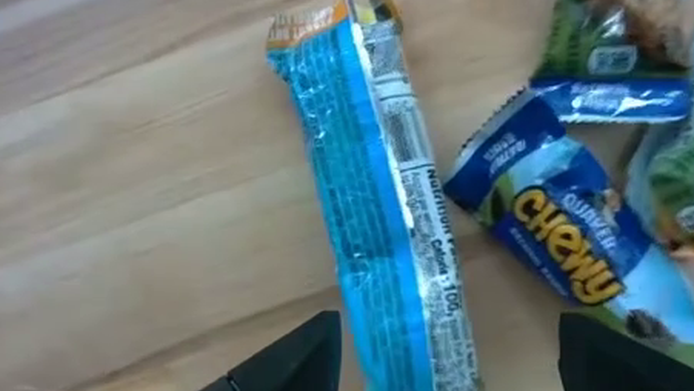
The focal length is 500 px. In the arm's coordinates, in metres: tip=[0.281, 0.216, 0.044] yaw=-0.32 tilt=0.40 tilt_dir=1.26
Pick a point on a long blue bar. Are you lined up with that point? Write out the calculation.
Long blue bar: at (388, 311)
Going straight down, the gripper lands at: (445, 325)
Offset right in the picture ≈ -0.015 m
Offset up in the picture ≈ 0.004 m
Picture right, in the arm's axes = (cos(yaw), sin(yaw)) = (cos(-0.32), sin(-0.32)) = (0.949, -0.315)
Picture up, in the arm's axes = (-sin(yaw), cos(yaw)) = (0.315, 0.949)
Move = offset right * picture right + offset up * picture up = -0.015 * (0.949, -0.315) + 0.004 * (0.315, 0.949) = (-0.013, 0.009) m
New position = tip + move = (0.281, 0.216) + (-0.013, 0.009) = (0.268, 0.225) m
Distance to move = sqrt((-0.013)^2 + 0.009^2) = 0.016 m
Lined up (within 0.02 m)? 0.016 < 0.02, so yes
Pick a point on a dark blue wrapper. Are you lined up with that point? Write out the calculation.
Dark blue wrapper: at (562, 217)
Going straight down, the gripper lands at: (445, 325)
Offset right in the picture ≈ 0.028 m
Offset up in the picture ≈ 0.026 m
Picture right, in the arm's axes = (cos(yaw), sin(yaw)) = (cos(-0.32), sin(-0.32)) = (0.949, -0.315)
Picture up, in the arm's axes = (-sin(yaw), cos(yaw)) = (0.315, 0.949)
Move = offset right * picture right + offset up * picture up = 0.028 * (0.949, -0.315) + 0.026 * (0.315, 0.949) = (0.035, 0.016) m
New position = tip + move = (0.281, 0.216) + (0.035, 0.016) = (0.316, 0.232) m
Distance to move = sqrt(0.035^2 + 0.016^2) = 0.038 m
Lined up (within 0.02 m)? 0.038 >= 0.02, so no
